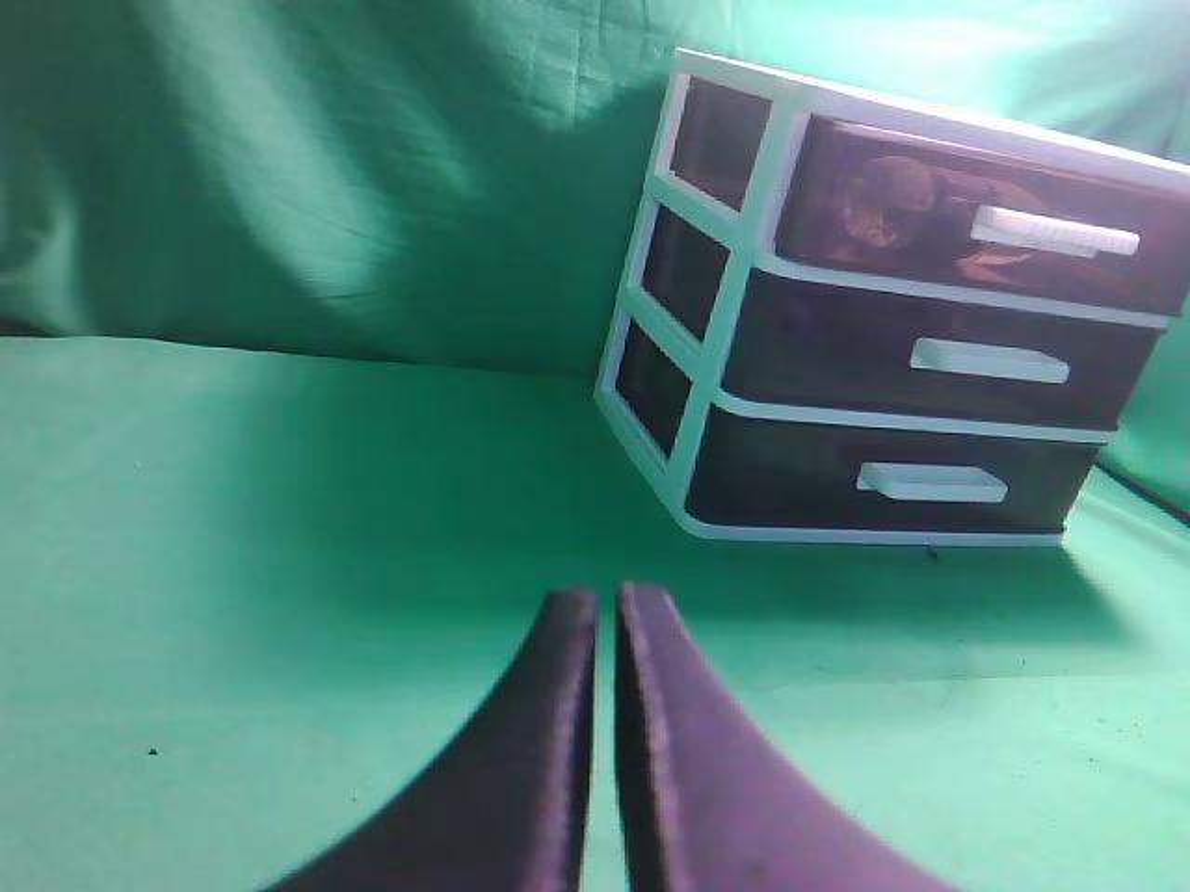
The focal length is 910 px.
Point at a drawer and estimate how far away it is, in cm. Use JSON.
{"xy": [882, 203], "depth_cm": 54.8}
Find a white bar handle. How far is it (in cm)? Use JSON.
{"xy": [997, 223], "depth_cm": 55.7}
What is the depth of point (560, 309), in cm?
79.1
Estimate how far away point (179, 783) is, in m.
0.358
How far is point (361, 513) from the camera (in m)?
0.560
